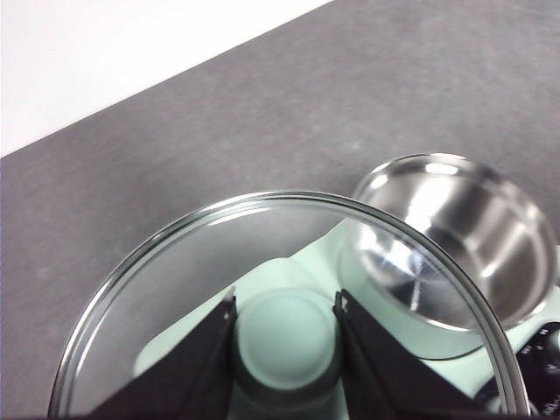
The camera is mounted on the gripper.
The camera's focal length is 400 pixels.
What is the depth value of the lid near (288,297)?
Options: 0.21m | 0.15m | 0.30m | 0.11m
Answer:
0.11m
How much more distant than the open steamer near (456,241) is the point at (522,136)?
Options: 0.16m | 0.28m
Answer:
0.16m
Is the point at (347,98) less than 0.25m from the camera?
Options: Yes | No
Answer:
No
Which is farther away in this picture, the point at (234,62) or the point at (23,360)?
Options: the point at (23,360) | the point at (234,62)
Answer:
the point at (234,62)
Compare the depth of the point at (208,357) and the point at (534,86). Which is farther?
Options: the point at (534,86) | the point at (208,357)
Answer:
the point at (534,86)
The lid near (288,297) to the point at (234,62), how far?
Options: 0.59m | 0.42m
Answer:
0.59m
